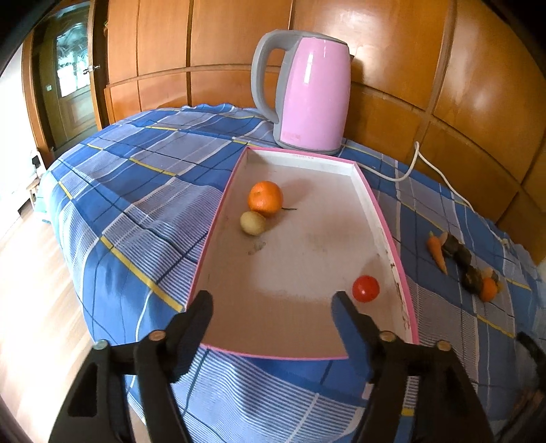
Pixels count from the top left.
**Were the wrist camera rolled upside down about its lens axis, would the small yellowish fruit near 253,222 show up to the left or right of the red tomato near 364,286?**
right

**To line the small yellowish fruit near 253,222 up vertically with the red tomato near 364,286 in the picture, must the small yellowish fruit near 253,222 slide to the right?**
yes

